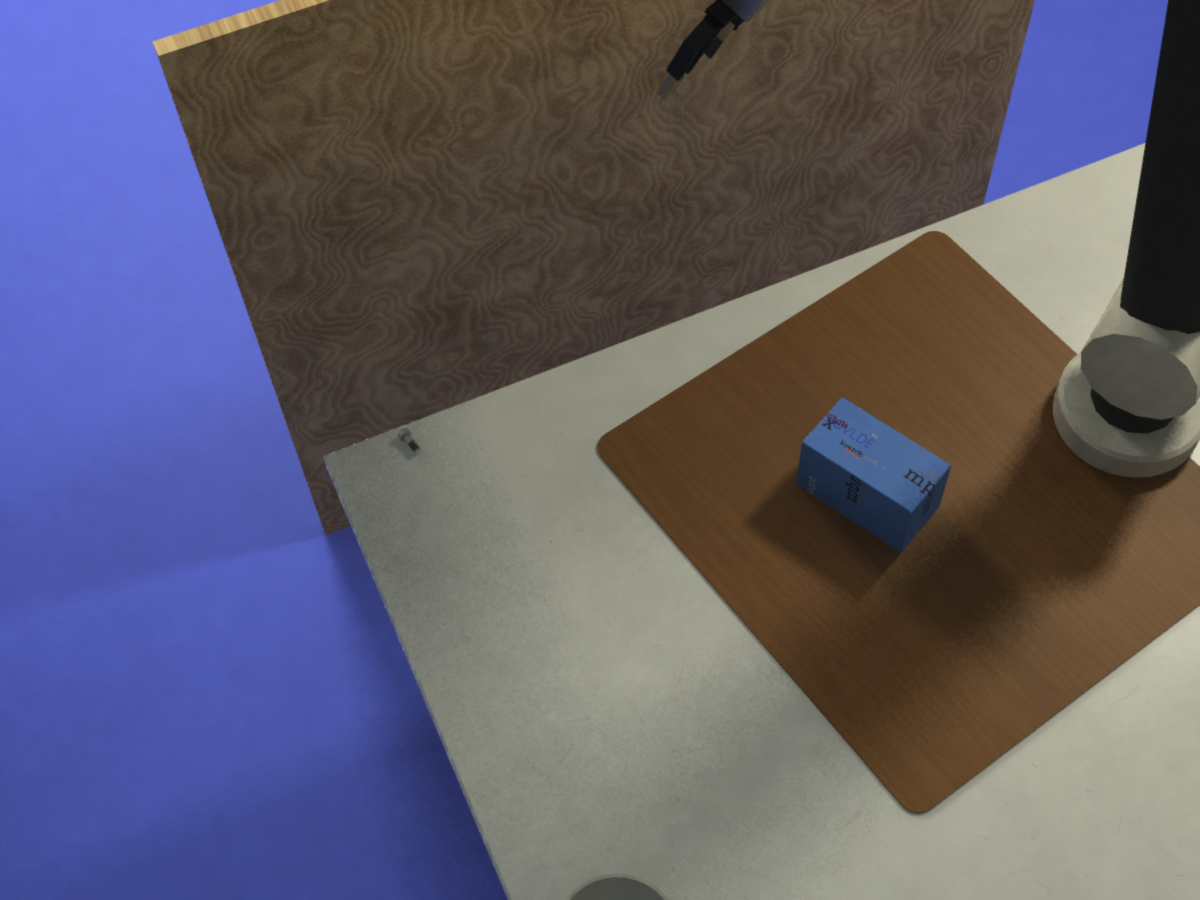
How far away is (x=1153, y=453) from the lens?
154.5cm

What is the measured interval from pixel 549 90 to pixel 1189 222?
70.8cm

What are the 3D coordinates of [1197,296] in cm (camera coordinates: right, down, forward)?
(49.8, -12.8, 139.0)

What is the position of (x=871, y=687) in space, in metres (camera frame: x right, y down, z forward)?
(0.239, 0.209, 1.468)

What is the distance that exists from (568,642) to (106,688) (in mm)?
904

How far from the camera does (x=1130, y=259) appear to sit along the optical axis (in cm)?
140.7

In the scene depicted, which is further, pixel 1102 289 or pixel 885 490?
pixel 1102 289

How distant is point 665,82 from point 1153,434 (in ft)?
1.834

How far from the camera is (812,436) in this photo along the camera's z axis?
59.81 inches

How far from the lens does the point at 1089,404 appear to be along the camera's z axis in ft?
5.169

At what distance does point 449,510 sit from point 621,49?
0.536 m

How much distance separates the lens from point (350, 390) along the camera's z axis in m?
2.030

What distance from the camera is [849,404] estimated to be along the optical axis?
153.6 centimetres

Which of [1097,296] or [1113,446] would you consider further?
[1097,296]

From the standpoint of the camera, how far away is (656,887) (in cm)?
135.5

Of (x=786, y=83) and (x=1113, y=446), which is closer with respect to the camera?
(x=1113, y=446)

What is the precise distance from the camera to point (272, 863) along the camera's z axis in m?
2.028
